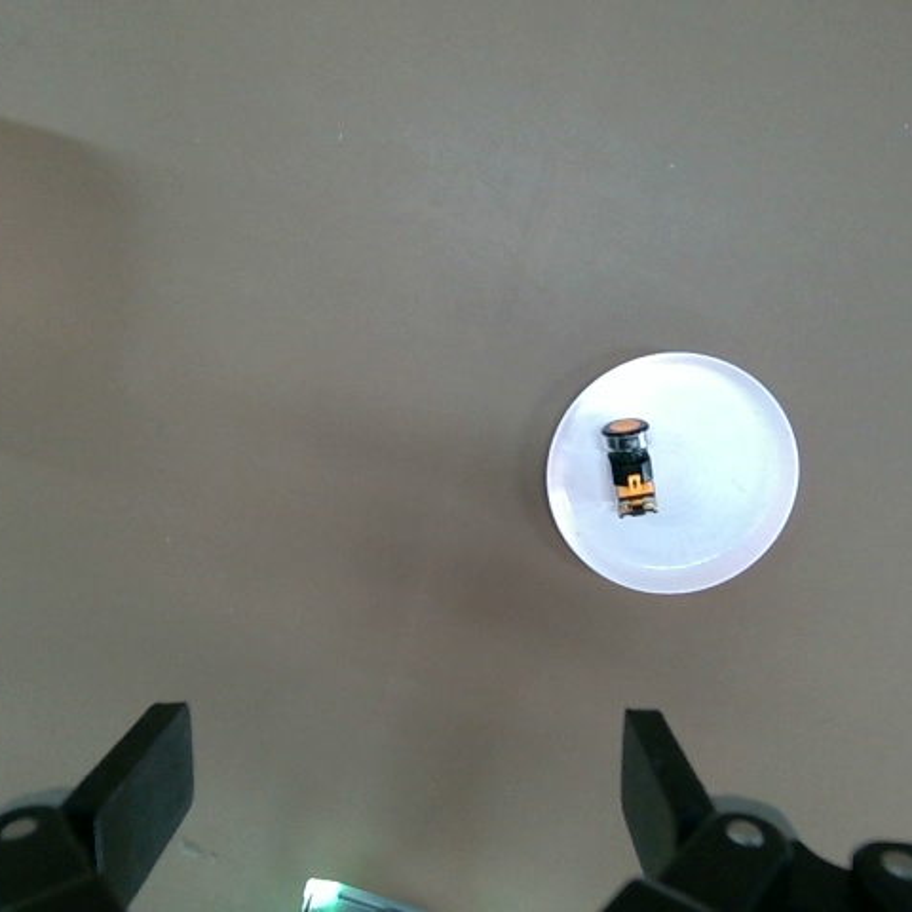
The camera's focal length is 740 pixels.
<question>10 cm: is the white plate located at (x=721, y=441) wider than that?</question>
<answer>yep</answer>
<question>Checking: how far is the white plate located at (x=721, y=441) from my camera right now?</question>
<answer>55.5 cm</answer>
